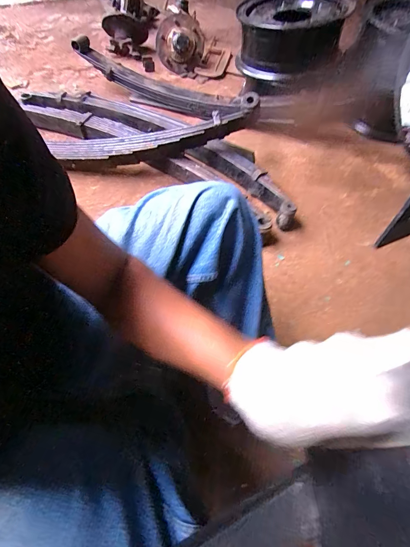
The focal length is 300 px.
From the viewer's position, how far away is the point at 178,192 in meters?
0.468

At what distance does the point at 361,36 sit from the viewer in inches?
42.29

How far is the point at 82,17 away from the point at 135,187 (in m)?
1.508

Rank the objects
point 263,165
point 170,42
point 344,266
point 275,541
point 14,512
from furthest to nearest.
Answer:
point 170,42, point 263,165, point 344,266, point 14,512, point 275,541

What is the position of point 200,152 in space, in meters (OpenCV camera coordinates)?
(-0.020, -0.450, 1.105)

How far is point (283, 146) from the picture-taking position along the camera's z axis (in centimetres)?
117.9

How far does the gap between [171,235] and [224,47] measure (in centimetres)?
160.4

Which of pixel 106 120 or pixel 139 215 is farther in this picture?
pixel 106 120

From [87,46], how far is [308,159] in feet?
3.484

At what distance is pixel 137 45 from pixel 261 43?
32.59 inches

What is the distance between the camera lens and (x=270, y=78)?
44.47 inches

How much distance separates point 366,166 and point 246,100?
1.704ft

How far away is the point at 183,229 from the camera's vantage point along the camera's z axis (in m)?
0.445

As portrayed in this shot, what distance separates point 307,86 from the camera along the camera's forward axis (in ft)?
3.695

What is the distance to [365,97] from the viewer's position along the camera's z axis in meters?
1.188

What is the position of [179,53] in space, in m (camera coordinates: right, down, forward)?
(-0.123, -1.069, 1.427)

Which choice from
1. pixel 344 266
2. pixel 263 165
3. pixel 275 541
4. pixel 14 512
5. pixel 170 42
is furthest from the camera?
pixel 170 42

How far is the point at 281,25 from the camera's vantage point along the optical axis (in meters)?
1.038

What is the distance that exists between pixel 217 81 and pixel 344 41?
0.575 meters

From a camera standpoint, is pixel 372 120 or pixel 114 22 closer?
pixel 372 120

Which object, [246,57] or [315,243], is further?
[246,57]

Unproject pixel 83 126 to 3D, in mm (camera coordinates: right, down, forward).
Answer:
(-474, -569, 1135)

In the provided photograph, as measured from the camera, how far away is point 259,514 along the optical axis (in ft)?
0.893
